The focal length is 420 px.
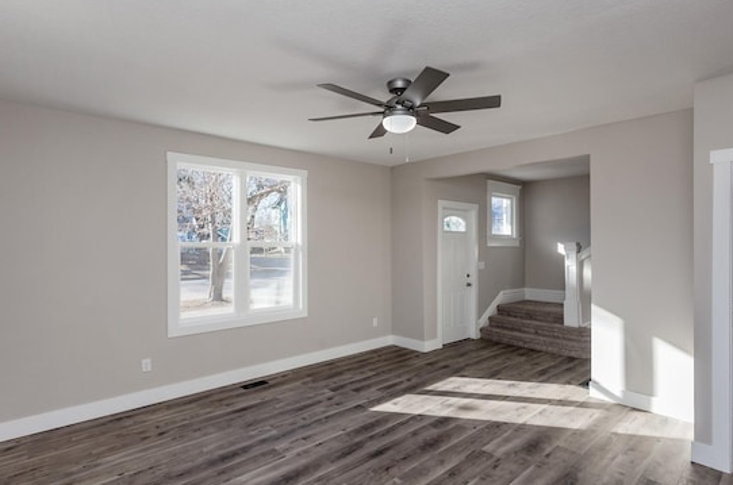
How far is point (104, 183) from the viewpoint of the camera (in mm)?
3790

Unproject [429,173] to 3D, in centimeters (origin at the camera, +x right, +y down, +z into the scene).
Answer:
(85, -93, 574)

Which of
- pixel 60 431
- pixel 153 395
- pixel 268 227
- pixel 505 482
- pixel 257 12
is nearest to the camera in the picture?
pixel 257 12

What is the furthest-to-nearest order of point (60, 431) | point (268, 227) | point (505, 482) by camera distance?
1. point (268, 227)
2. point (60, 431)
3. point (505, 482)

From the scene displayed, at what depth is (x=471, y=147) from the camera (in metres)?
5.04

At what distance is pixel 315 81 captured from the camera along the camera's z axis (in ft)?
9.84

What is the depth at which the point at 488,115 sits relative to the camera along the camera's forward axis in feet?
12.4

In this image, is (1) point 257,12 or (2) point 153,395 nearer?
(1) point 257,12

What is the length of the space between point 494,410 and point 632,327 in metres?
1.50

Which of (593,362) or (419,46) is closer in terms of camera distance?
(419,46)

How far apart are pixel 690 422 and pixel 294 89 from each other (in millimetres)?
4220

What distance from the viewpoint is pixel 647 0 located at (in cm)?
205

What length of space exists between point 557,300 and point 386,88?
5702mm

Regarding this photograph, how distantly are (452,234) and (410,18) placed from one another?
14.6ft

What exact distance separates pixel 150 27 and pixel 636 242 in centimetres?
413

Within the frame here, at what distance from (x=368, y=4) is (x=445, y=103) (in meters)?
0.77

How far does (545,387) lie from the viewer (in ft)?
14.4

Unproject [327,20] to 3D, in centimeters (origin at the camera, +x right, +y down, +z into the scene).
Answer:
(-20, -115, 221)

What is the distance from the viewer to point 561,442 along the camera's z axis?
3.17m

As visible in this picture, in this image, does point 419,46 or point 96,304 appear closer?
point 419,46

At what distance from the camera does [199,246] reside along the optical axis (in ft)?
14.5

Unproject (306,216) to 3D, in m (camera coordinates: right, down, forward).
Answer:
(-0.76, -0.32, 5.26)

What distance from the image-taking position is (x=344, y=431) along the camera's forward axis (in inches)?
132
